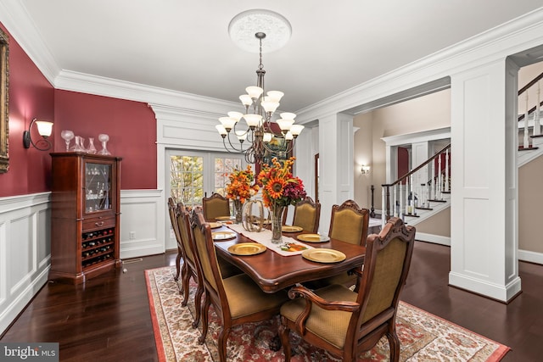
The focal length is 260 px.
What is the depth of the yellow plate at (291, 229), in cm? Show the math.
Edges: (281, 228), (303, 230)
Real span ≈ 23.1 cm
Apparent span = √((303 − 281)² + (230 − 228)²) = 22 px
Distance = focal length × real span ÷ apparent span = 260 × 23.1 ÷ 22 = 273.0 cm
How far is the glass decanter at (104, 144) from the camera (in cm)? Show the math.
Edges: (103, 133), (104, 154)
Real span ≈ 30.0 cm
Apparent span = √((104 − 103)² + (154 − 133)²) = 21 px
Distance = focal length × real span ÷ apparent span = 260 × 30.0 ÷ 21 = 371.4 cm
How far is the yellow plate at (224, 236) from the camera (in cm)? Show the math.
Edges: (211, 235), (236, 235)
Real span ≈ 23.6 cm
Apparent span = 236 − 211 = 25 px
Distance = focal length × real span ÷ apparent span = 260 × 23.6 ÷ 25 = 245.4 cm
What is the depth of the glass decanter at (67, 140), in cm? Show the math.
Edges: (62, 130), (69, 150)
Real span ≈ 27.4 cm
Apparent span = √((69 − 62)² + (150 − 130)²) = 21 px
Distance = focal length × real span ÷ apparent span = 260 × 27.4 ÷ 21 = 339.2 cm
